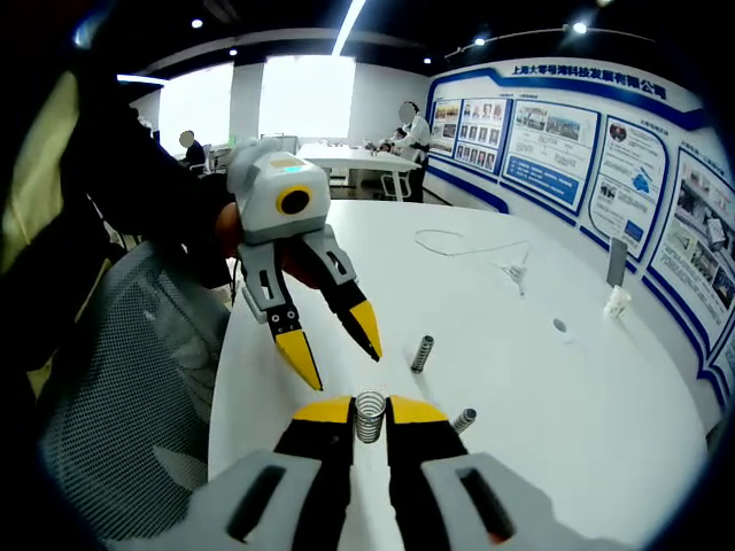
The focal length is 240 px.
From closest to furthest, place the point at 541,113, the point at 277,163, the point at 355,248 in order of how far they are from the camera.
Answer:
1. the point at 277,163
2. the point at 355,248
3. the point at 541,113

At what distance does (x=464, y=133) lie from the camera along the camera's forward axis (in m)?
2.891

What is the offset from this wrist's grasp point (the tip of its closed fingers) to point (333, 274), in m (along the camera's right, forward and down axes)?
(-0.036, 0.075, -0.069)

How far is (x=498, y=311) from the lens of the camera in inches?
15.81

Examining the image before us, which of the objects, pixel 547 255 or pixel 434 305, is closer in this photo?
pixel 434 305

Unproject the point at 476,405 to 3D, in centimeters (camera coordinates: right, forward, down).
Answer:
(12.7, 24.8, 14.8)

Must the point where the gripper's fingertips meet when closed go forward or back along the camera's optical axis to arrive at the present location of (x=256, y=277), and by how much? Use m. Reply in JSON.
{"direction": "forward", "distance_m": 0.048}

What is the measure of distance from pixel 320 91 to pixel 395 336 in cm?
464.4

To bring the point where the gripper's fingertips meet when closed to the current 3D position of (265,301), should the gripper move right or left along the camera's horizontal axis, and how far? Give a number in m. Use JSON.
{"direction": "left", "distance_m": 0.082}

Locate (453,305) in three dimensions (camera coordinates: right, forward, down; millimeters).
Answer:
(141, 403, 39)

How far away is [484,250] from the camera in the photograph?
61.3 centimetres

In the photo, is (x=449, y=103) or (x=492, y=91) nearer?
(x=492, y=91)

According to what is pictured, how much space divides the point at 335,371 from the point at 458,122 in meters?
3.976

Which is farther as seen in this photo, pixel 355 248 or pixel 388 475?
pixel 355 248

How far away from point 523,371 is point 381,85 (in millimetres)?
4901

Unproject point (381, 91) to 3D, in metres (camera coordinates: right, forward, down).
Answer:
(0.188, 3.444, -3.566)

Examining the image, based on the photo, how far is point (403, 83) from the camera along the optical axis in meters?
3.401

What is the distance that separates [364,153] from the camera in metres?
2.498

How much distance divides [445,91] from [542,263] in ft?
13.531

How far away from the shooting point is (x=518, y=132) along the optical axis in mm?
1947

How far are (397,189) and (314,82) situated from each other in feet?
10.182

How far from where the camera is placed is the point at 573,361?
30.4 centimetres

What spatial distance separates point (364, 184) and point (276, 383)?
279.6cm

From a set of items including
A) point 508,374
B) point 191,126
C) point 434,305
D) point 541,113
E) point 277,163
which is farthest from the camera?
point 191,126

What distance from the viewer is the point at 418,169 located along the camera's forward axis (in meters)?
2.369

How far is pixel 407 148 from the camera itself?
2356 mm

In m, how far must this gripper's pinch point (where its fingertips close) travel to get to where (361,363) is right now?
0.169
